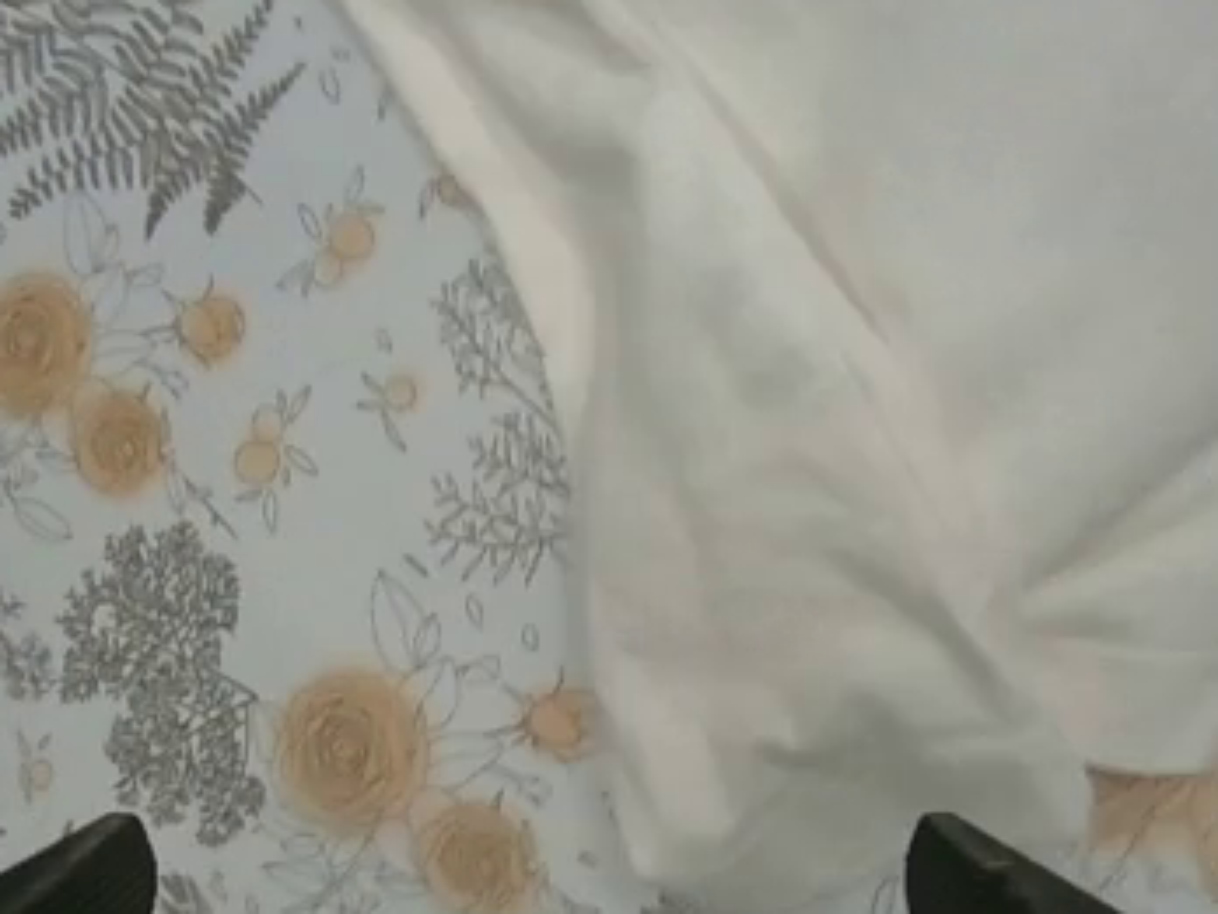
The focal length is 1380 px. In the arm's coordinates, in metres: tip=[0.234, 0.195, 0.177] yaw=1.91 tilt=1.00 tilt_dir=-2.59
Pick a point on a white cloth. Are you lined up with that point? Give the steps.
White cloth: at (953, 176)
Where the gripper would land if it went straight down: (767, 818)
Error right in the picture ≈ 0.044 m
Error up in the picture ≈ 0.139 m
Picture right, in the arm's axes = (cos(yaw), sin(yaw)) = (cos(1.91), sin(1.91)) = (-0.333, 0.943)
Picture up, in the arm's axes = (-sin(yaw), cos(yaw)) = (-0.943, -0.333)
Move = error right × picture right + error up × picture up = 0.044 × (-0.333, 0.943) + 0.139 × (-0.943, -0.333) = (-0.146, -0.005) m
New position = tip + move = (0.234, 0.195) + (-0.146, -0.005) = (0.088, 0.190) m
Distance to move = √((-0.146)² + (-0.005)²) = 0.146 m
Lined up (within 0.02 m)? 0.146 ≥ 0.02, so no
